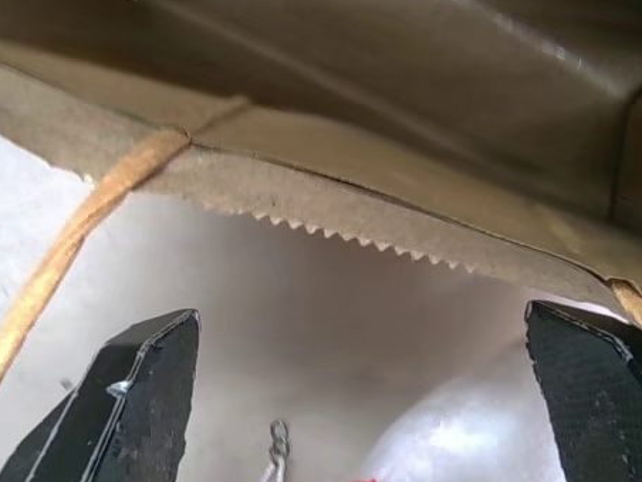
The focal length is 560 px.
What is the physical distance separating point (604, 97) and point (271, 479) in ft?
0.580

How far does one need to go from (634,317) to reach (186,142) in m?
0.083

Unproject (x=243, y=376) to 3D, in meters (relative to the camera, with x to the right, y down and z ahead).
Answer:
(-0.023, 0.040, 0.164)

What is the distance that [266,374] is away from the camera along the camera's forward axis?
0.166 m

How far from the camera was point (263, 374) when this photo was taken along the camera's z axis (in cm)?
16.6

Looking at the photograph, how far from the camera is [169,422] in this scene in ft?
0.271

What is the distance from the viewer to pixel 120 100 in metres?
0.083

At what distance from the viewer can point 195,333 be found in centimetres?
9.8

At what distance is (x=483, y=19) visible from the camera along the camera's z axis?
0.697 ft

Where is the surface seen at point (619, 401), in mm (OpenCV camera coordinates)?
(40, 22, 75)

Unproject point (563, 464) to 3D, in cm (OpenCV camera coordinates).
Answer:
(3.9, 3.6, 8.9)

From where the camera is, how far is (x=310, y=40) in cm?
20.4

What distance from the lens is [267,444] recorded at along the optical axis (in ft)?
0.512

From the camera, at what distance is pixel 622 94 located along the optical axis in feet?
0.682
